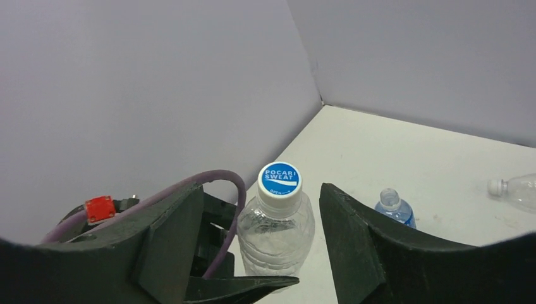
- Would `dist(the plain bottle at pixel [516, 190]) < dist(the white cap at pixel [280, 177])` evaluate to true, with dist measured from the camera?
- no
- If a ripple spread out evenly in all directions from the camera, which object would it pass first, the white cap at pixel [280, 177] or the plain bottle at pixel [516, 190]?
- the white cap
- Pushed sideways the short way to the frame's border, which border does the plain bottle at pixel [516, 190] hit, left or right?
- right
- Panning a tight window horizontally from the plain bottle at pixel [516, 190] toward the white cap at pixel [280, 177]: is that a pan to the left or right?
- left
